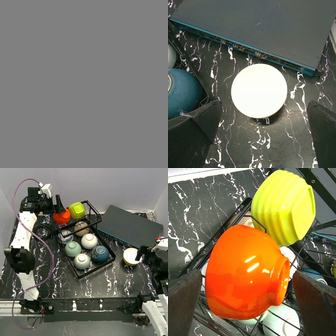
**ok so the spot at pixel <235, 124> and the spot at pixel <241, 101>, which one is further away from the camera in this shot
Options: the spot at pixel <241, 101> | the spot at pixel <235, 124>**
the spot at pixel <235, 124>

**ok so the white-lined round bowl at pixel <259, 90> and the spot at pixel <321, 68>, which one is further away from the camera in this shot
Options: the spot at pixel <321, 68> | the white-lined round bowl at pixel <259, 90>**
the spot at pixel <321, 68>

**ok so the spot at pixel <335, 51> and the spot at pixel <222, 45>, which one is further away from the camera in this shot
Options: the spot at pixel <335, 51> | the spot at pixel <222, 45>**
the spot at pixel <222, 45>

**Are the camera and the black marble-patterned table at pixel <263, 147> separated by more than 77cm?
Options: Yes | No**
No

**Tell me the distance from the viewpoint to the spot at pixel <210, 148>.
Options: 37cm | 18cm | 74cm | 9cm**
37cm

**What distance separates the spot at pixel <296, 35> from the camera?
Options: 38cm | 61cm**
38cm

